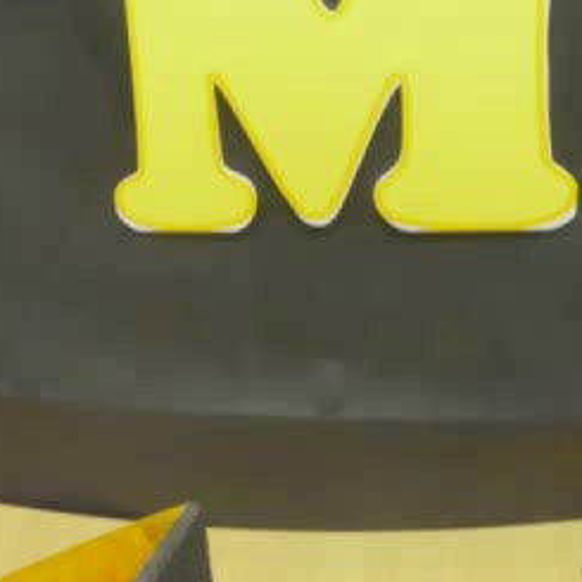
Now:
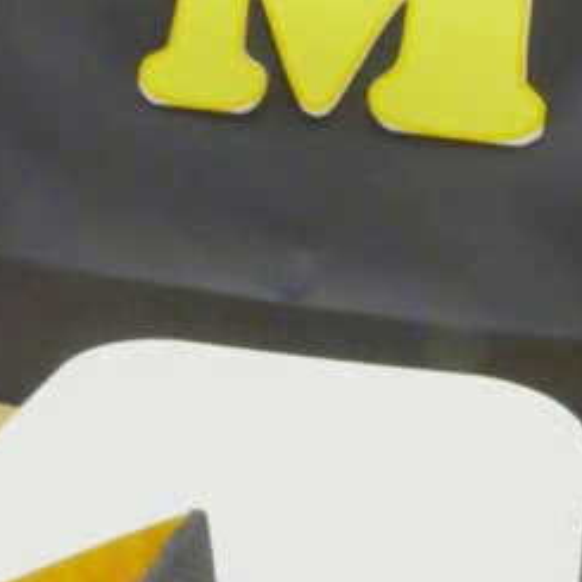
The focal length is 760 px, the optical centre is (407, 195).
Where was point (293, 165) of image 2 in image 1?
[302, 277]
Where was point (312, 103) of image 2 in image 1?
[312, 212]
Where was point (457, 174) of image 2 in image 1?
[485, 266]
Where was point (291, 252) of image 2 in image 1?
[324, 367]
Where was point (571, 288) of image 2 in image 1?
out of view
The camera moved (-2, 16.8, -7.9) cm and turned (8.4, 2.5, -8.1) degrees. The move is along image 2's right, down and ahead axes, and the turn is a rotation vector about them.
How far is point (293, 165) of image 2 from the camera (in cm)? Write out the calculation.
In image 1: (302, 277)
Lens distortion: too large to triangulate
Estimated depth ≈ 61.6 cm
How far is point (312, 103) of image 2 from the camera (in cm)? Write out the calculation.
In image 1: (312, 212)
Lens distortion: too large to triangulate
Estimated depth ≈ 61.0 cm
